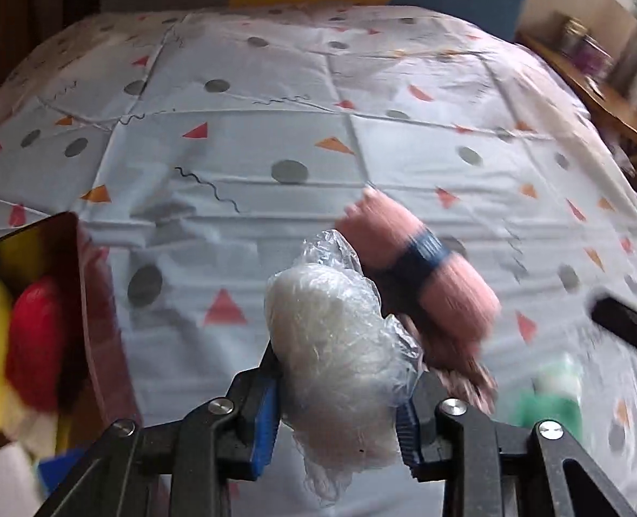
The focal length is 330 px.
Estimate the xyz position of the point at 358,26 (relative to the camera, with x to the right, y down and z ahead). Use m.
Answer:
(0.068, -0.433, 0.506)

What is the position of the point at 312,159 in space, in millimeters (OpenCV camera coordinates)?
(-6, -86, 278)

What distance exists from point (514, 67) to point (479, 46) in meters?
0.073

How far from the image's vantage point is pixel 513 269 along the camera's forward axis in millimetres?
247

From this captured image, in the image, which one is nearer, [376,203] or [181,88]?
[376,203]

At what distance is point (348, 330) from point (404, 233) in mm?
122

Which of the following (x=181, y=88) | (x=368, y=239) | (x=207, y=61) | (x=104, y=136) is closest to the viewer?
(x=368, y=239)

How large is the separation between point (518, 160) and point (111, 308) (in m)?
0.430

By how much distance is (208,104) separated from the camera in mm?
310

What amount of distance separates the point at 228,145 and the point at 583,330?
36.2 centimetres

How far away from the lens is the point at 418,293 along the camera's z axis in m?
0.196

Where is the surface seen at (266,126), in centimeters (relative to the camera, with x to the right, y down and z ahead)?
(-5.1, -12.6, 29.7)

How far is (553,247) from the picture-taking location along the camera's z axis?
27.0cm

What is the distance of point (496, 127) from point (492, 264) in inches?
9.12

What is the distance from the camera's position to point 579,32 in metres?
0.724

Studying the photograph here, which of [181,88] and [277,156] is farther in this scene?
[181,88]

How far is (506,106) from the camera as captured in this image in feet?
1.256

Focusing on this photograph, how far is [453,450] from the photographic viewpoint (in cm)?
6.3

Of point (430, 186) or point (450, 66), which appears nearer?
point (430, 186)

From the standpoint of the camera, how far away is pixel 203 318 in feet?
0.617

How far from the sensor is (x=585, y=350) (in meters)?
0.214

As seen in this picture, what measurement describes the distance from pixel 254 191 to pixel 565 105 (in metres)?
0.539

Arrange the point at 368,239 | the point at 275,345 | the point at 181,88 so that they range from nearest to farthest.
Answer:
the point at 275,345 < the point at 368,239 < the point at 181,88
